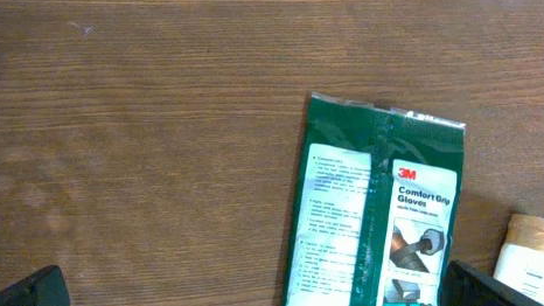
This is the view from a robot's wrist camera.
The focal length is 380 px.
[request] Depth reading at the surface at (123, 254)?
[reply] approx. 29.7 centimeters
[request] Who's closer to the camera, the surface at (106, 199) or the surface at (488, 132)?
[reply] the surface at (106, 199)
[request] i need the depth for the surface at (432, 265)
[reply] approx. 31.0 centimeters
